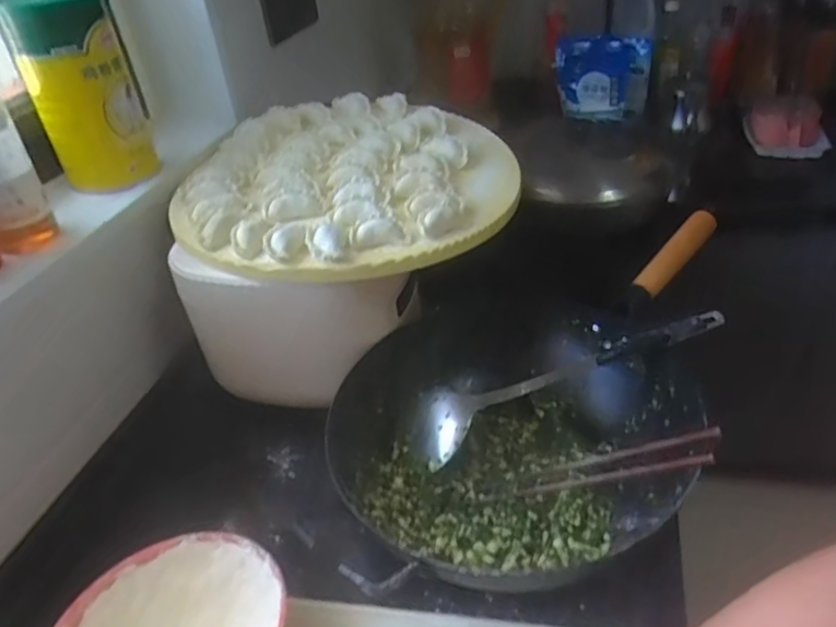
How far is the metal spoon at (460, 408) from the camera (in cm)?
64.5
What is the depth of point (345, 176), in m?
0.754
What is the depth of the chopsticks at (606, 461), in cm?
56.8
